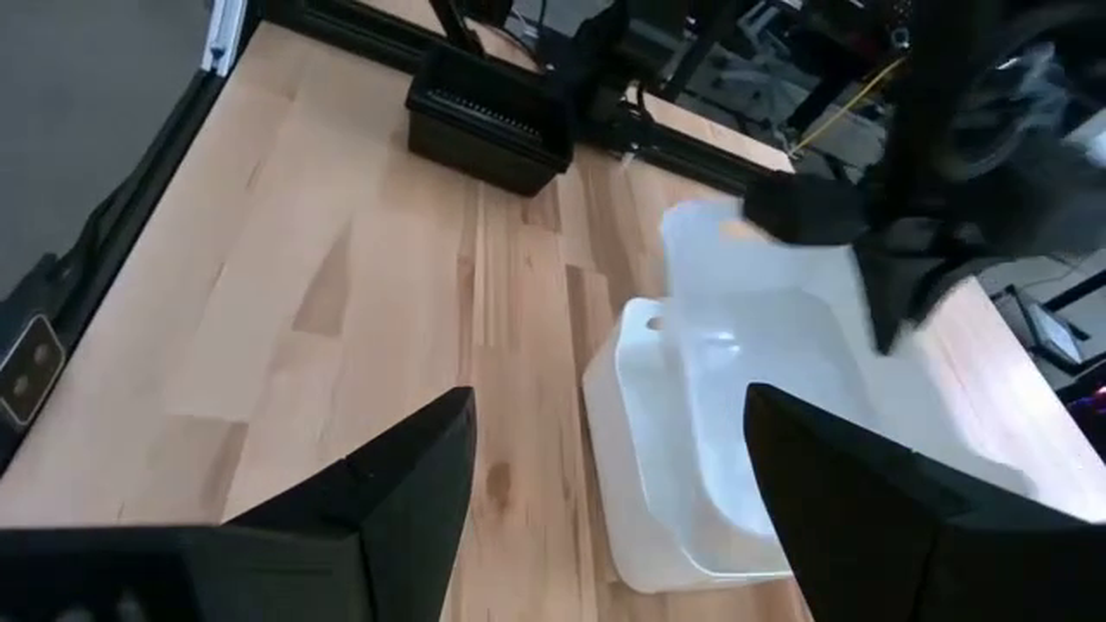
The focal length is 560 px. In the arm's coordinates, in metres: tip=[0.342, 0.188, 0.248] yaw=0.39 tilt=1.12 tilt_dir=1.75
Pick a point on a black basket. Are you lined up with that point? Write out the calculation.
Black basket: pixel (481, 145)
Spot straight below the gripper: below the image
Error right in the image ≈ -0.011 m
Error up in the image ≈ 0.389 m
Image right, in the arm's axes = (cos(yaw), sin(yaw)) = (cos(0.39), sin(0.39)) = (0.925, 0.380)
Image up, in the arm's axes = (-sin(yaw), cos(yaw)) = (-0.380, 0.925)
Move = error right * image right + error up * image up = -0.011 * (0.925, 0.380) + 0.389 * (-0.380, 0.925) = (-0.158, 0.356) m
Target = tip + move = (0.342, 0.188) + (-0.158, 0.356) = (0.184, 0.544) m
Distance to move = sqrt((-0.158)^2 + 0.356^2) = 0.389 m
Lined up (within 0.02 m)? 0.389 >= 0.02, so no
